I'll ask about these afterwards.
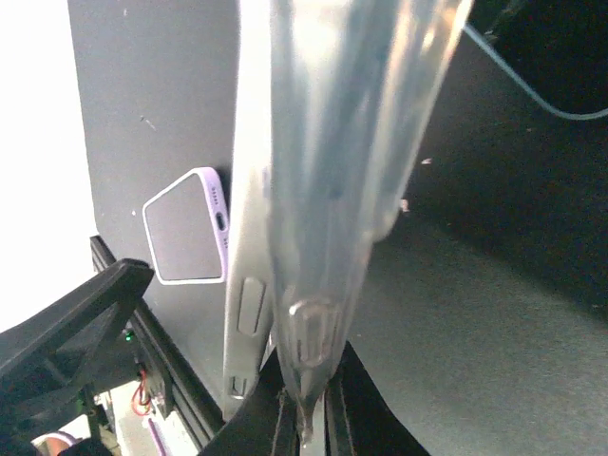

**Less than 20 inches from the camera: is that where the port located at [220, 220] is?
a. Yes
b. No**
a

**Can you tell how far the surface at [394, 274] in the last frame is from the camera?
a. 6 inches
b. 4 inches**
a

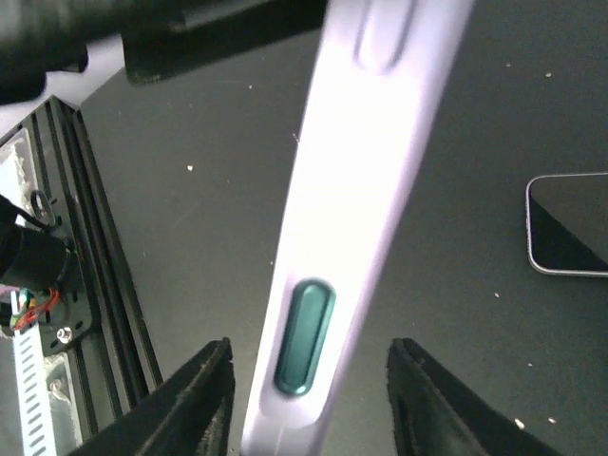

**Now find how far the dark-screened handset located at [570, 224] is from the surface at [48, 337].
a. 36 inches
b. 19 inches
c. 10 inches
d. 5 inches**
b

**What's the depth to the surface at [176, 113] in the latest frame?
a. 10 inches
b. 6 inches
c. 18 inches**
c

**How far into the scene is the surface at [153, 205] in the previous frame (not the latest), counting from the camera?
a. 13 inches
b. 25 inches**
a

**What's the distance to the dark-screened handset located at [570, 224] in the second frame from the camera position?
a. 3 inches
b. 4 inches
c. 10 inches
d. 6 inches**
c

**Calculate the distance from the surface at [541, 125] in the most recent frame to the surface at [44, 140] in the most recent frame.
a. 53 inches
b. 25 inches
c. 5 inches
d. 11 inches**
b

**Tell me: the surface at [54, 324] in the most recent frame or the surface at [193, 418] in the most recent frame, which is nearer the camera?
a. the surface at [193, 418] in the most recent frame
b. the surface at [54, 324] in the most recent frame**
a

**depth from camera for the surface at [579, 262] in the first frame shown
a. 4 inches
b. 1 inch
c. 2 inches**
a

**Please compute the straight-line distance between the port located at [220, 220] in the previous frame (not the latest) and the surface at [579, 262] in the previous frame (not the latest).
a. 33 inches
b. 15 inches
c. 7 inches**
c

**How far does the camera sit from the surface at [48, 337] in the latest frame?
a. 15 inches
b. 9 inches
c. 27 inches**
a

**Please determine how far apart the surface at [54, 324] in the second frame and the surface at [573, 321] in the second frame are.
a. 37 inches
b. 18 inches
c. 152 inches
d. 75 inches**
b

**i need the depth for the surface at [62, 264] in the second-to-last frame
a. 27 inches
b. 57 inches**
a

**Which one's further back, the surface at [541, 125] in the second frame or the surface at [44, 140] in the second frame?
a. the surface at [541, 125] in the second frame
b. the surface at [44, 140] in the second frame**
b

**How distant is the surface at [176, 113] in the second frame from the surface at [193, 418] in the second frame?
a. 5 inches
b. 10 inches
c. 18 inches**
c

